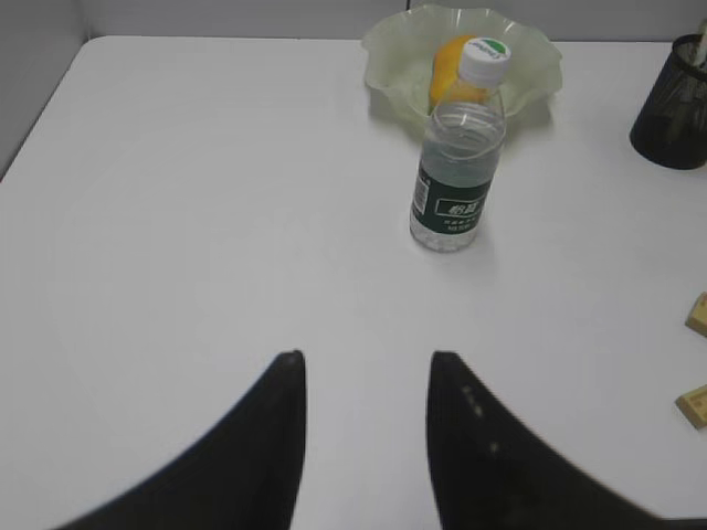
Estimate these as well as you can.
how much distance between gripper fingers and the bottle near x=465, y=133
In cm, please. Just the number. 28.4
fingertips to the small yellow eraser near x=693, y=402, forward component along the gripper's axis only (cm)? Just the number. 20.3
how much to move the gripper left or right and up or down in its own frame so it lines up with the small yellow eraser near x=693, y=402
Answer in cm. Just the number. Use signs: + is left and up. (-22.0, -15.1)
